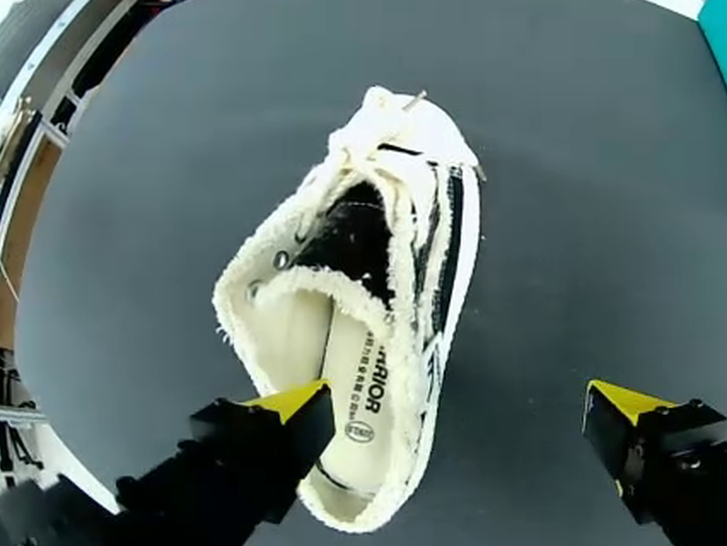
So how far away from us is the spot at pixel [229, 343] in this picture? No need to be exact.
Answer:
10 inches.
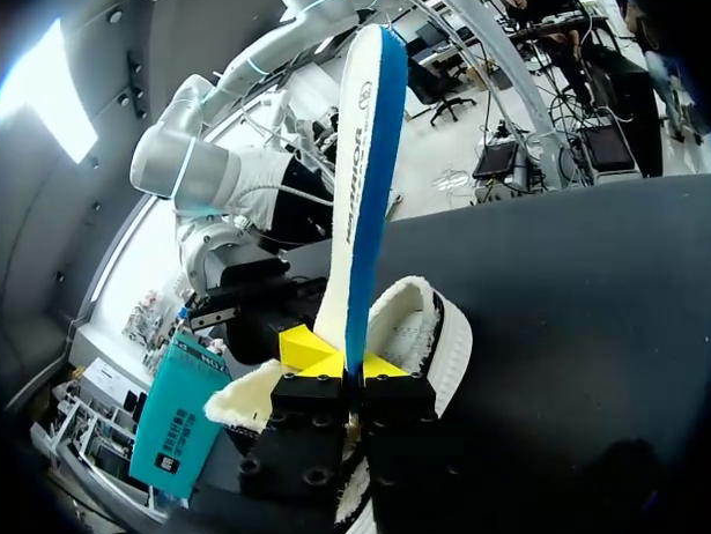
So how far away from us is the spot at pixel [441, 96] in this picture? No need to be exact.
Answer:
90 inches.
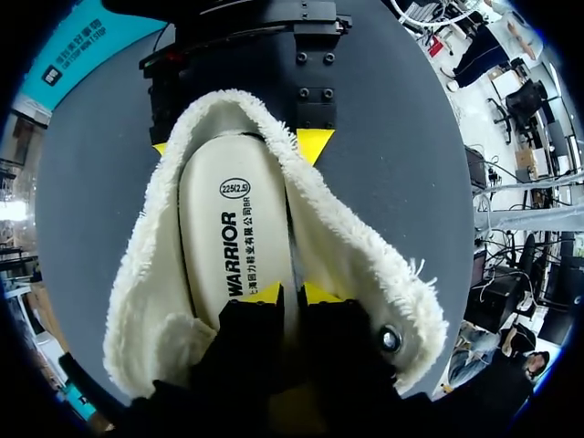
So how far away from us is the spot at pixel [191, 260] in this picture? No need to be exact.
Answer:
4 inches.
